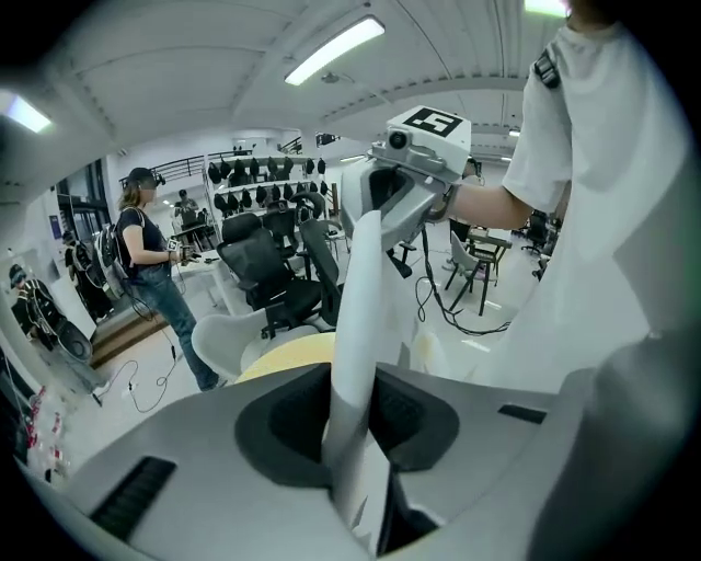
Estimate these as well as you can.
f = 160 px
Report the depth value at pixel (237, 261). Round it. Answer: Depth: 1.2m.
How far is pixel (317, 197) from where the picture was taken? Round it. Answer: Approximately 0.7m.
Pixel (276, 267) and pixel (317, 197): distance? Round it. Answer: It's about 0.9m.
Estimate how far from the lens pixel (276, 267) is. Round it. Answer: Estimated at 1.4m.
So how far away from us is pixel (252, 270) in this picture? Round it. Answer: I'd estimate 1.2m.
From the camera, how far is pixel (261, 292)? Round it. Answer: Approximately 1.3m.
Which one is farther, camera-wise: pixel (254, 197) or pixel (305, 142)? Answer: Pixel (305, 142) lies farther out.
